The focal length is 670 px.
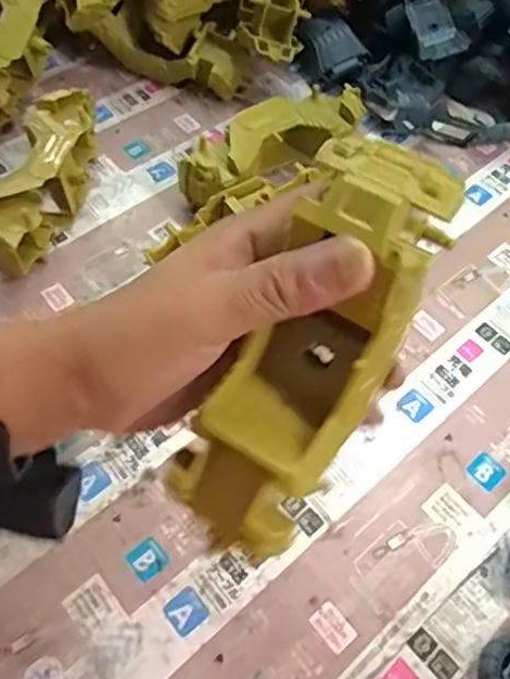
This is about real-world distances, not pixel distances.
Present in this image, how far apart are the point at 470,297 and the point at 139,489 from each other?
0.275 meters

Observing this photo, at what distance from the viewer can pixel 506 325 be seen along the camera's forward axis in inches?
19.09

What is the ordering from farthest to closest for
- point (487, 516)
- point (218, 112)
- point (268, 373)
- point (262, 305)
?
1. point (218, 112)
2. point (487, 516)
3. point (268, 373)
4. point (262, 305)

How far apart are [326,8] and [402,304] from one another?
1.530 feet

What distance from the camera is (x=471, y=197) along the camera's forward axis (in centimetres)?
55.1

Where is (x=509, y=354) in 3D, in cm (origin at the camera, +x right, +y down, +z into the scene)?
(18.1, 1.0, 47.3)

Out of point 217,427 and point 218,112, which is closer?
point 217,427

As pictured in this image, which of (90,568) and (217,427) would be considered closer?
(217,427)

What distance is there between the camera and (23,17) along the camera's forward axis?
54.7cm

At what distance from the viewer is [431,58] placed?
1.919 feet

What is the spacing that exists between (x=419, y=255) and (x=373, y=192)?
0.027 meters

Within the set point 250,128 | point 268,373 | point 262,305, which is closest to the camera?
point 262,305

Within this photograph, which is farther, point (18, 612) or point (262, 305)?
point (18, 612)

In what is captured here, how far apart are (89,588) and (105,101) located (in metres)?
0.429

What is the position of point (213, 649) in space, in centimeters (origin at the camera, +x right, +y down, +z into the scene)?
(-2.2, 16.4, 37.2)

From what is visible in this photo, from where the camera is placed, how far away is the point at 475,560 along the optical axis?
398 millimetres

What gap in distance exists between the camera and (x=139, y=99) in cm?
61.8

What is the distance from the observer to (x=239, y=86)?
604mm

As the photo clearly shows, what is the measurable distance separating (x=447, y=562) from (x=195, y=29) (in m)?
0.472

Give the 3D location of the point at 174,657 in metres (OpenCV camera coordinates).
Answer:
(-0.042, 0.167, 0.370)

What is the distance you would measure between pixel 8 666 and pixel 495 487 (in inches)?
11.57

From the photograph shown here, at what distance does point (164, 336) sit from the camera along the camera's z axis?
0.781ft

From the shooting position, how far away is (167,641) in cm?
37.4
